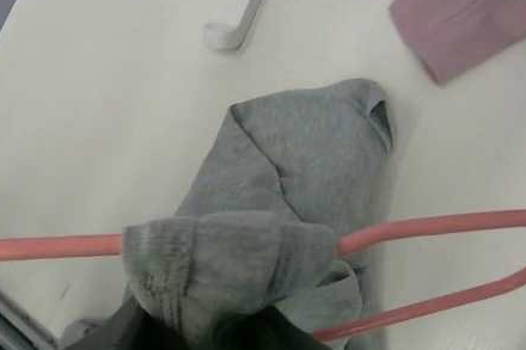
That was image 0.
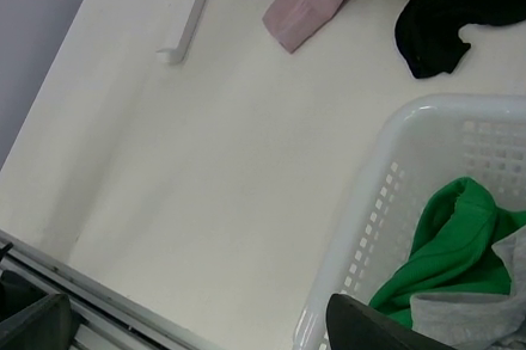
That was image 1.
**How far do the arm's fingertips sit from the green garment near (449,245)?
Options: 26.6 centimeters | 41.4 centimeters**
26.6 centimeters

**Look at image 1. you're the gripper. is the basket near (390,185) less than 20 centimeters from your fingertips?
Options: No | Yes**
No

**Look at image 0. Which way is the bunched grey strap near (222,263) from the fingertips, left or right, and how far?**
Right by 0.6 centimeters.

